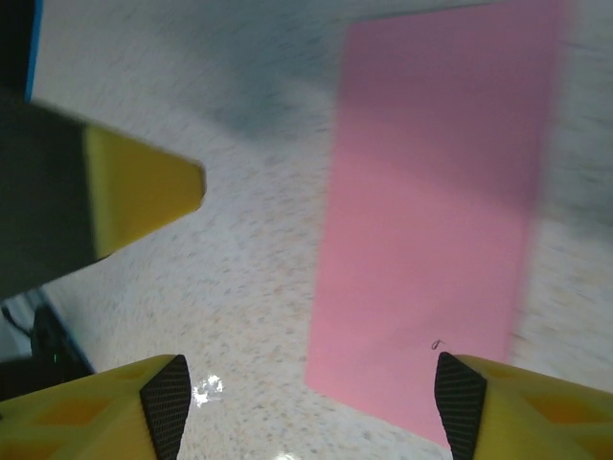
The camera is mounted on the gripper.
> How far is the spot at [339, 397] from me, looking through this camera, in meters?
Roughly 0.202 meters from the viewpoint.
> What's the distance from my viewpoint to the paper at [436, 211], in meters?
Maybe 0.168 meters.
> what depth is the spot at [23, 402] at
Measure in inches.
About 2.6 inches.
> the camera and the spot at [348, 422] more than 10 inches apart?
No
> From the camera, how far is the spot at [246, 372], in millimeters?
About 248 millimeters from the camera.
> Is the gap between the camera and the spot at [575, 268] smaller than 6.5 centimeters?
No
